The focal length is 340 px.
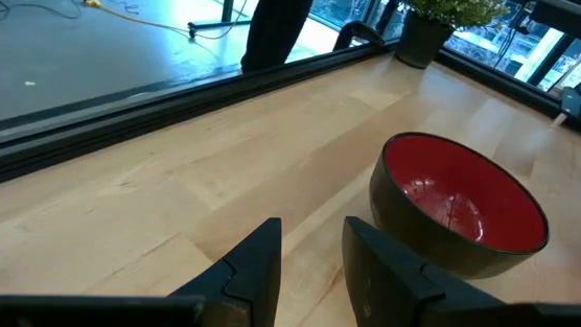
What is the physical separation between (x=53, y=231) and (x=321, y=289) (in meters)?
0.171

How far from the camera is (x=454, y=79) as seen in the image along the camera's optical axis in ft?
2.124

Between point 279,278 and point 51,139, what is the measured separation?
22.1 cm

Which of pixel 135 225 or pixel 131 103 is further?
pixel 131 103

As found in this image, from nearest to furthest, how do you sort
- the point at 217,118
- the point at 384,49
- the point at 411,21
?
the point at 217,118
the point at 411,21
the point at 384,49

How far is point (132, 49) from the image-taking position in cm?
206.8

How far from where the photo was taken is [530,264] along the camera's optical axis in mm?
296

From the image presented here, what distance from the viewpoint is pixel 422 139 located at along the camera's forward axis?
0.894 ft

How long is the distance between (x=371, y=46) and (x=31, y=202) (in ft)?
1.835

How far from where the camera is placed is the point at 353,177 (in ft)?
1.067

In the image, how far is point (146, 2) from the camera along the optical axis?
267.9 cm

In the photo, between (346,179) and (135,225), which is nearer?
(135,225)

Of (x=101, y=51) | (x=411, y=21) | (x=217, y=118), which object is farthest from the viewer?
(x=101, y=51)

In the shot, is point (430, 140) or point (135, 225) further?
point (430, 140)

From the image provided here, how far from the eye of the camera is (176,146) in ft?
0.948

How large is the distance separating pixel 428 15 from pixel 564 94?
347 mm

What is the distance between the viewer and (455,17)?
53.4cm

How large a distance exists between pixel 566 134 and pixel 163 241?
26.36 inches

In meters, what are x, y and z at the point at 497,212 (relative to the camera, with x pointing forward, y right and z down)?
(0.254, 0.155, 0.037)

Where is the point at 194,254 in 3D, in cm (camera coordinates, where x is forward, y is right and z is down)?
(21.5, -6.2, 5.9)

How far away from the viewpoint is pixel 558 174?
44.8cm

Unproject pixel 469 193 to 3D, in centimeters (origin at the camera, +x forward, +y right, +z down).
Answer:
(27.0, 14.2, 2.4)

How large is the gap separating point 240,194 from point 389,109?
0.282 meters
